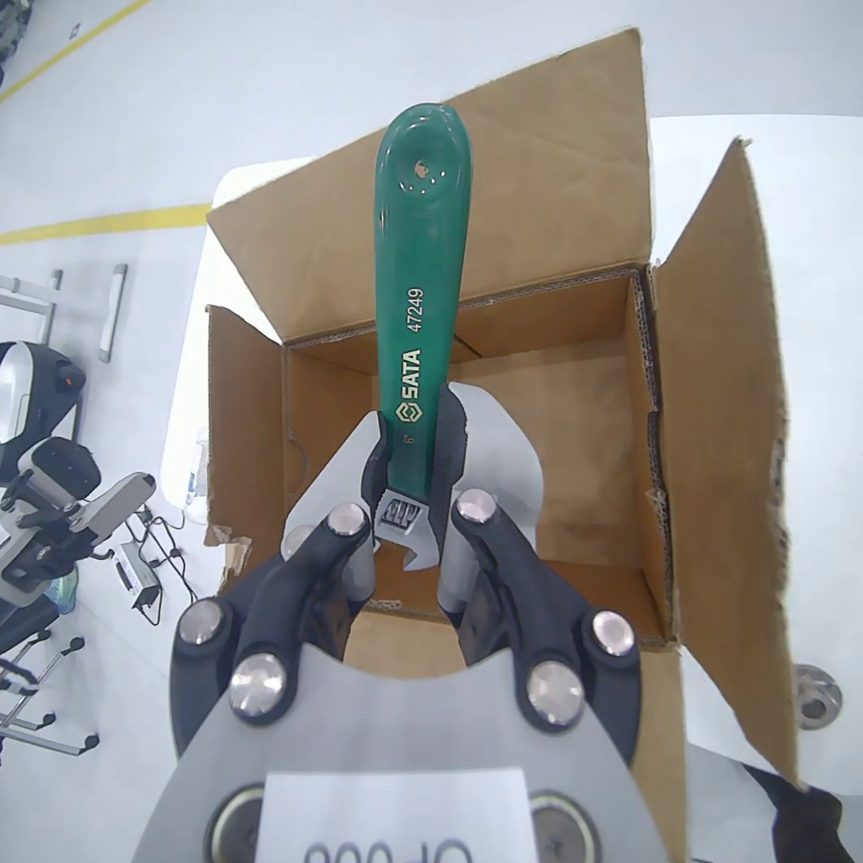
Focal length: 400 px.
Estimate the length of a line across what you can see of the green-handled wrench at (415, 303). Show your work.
Real span: about 12.7 cm
Opposite edges: (400, 543), (428, 104)
Span in the image = sqrt((428 - 400)^2 + (543 - 104)^2) = 440 px
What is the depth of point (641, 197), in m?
0.214
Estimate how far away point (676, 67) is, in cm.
91.7
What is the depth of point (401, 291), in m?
0.106
